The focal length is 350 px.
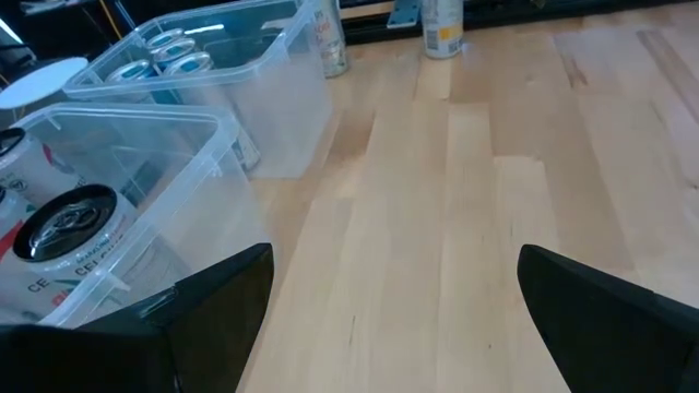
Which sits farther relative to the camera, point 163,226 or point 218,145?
point 218,145

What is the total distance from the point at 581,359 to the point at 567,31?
0.577 metres

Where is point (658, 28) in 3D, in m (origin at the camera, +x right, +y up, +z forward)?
(0.403, 0.228, 0.463)

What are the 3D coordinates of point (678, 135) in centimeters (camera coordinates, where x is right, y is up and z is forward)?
(31.5, 6.3, 33.9)

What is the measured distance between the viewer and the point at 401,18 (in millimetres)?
615

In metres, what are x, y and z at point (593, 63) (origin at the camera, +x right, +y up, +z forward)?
(0.305, 0.174, 0.444)

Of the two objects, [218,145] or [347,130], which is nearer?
[218,145]

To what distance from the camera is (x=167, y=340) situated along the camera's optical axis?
0.195 ft

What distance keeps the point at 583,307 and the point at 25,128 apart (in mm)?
448

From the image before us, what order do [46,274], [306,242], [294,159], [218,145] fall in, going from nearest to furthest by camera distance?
[46,274]
[218,145]
[306,242]
[294,159]

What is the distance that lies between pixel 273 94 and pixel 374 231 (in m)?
0.164

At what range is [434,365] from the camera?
249mm

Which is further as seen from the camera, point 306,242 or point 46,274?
point 306,242

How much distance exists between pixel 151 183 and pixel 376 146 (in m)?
0.253

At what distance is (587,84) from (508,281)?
292 mm

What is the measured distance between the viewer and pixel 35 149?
292mm

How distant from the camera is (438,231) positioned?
0.323m

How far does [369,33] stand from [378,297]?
1.604 feet

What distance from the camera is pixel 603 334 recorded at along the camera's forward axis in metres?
0.072

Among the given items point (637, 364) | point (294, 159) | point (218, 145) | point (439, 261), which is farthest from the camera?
point (294, 159)

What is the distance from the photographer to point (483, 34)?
21.79 inches

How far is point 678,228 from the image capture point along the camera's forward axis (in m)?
0.278

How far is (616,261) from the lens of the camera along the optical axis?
0.889 feet
